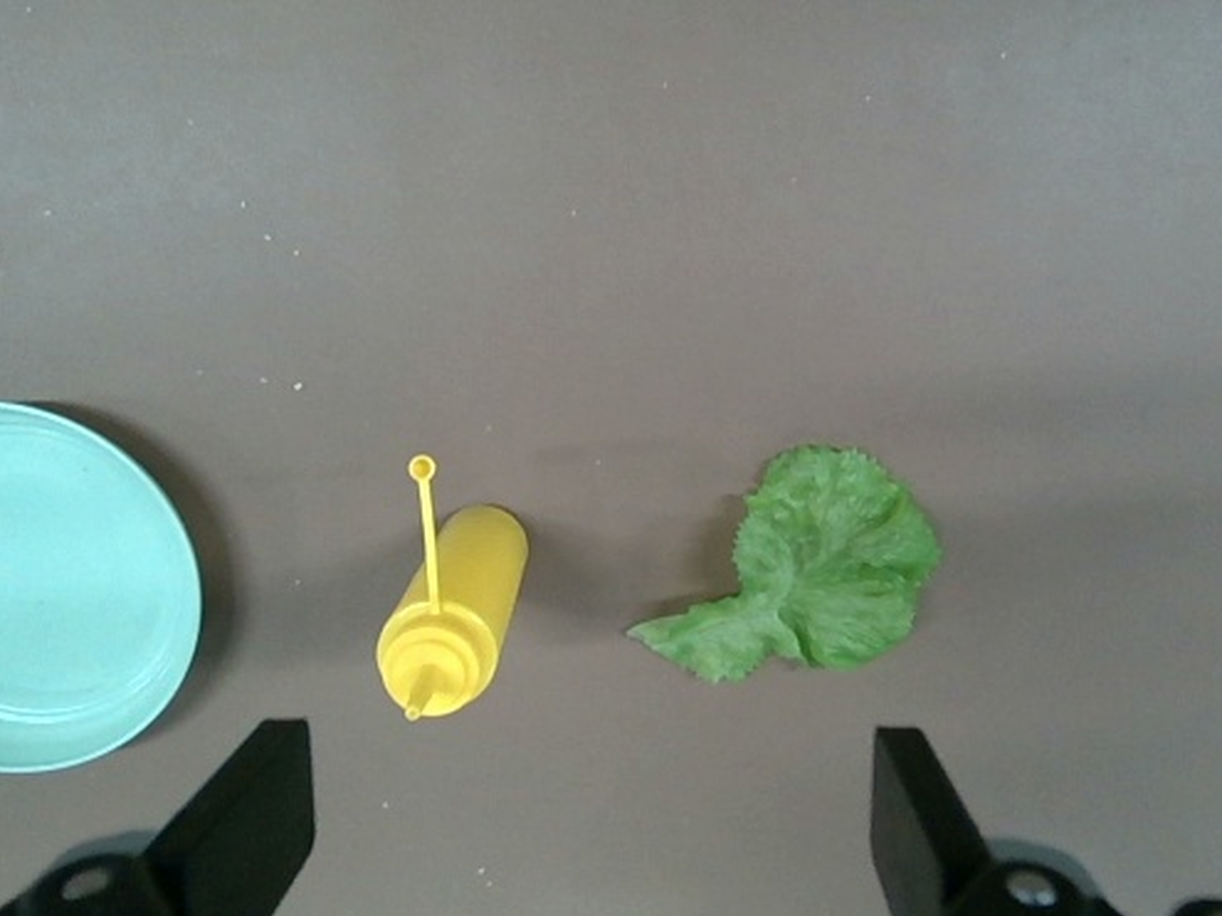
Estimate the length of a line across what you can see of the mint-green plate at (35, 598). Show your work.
Real size ≈ 19.3 cm
Edges: (34, 408), (34, 769)
Apparent size = 769 − 408 = 361 px
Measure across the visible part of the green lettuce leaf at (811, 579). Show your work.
Real size ≈ 14.2 cm
Edges: (729, 679), (895, 480)
Apparent size = √((895 − 729)² + (679 − 480)²) = 259 px
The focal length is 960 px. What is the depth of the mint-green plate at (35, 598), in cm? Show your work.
Depth = focal length × real size / apparent size = 960 × 19.3 / 361 = 51.3 cm
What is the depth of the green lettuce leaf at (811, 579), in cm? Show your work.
Depth = focal length × real size / apparent size = 960 × 14.2 / 259 = 52.6 cm
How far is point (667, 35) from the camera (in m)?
0.476
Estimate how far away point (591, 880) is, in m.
0.553
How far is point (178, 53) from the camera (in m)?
0.467
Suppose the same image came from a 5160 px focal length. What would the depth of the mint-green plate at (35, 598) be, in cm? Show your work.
Depth = focal length × real size / apparent size = 5160 × 19.3 / 361 = 275.9 cm
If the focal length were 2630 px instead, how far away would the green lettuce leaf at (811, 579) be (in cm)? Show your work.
Depth = focal length × real size / apparent size = 2630 × 14.2 / 259 = 144.2 cm
